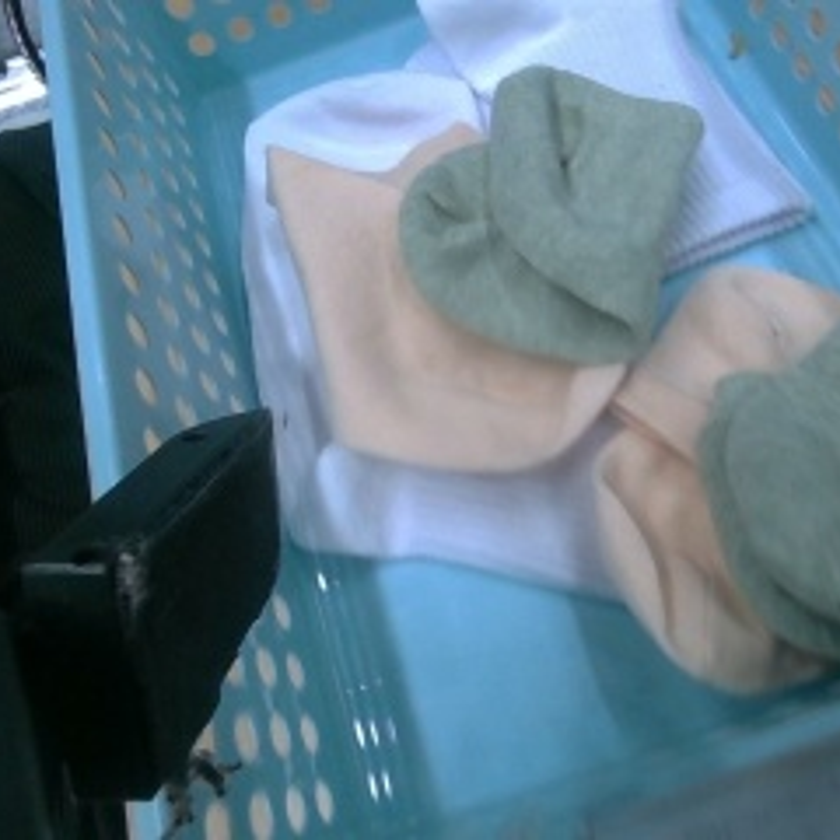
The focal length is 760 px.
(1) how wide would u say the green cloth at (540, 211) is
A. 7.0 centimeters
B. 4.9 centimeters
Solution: A.
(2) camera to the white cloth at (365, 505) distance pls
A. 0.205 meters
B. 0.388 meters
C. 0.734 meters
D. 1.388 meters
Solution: A.
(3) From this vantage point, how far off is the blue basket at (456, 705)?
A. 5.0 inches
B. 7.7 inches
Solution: B.
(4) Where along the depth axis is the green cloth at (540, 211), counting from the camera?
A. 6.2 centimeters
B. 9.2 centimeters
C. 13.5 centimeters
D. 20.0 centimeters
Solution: D.
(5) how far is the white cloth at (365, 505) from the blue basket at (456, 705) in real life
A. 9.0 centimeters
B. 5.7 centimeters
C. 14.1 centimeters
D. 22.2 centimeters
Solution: B.
